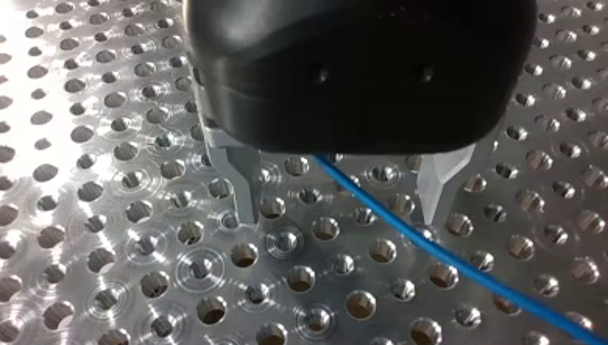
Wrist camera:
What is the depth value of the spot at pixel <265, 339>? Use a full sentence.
The distance from the camera to the spot at pixel <265, 339> is 14.0 centimetres.
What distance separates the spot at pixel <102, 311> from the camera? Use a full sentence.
Looking through the camera, the spot at pixel <102, 311> is about 14.2 centimetres away.
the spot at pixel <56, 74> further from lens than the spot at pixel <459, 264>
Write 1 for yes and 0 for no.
1
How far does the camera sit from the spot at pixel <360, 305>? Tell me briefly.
The depth at the spot at pixel <360, 305> is 14.5 centimetres.
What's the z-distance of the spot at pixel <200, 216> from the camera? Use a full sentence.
Looking through the camera, the spot at pixel <200, 216> is about 16.2 centimetres away.
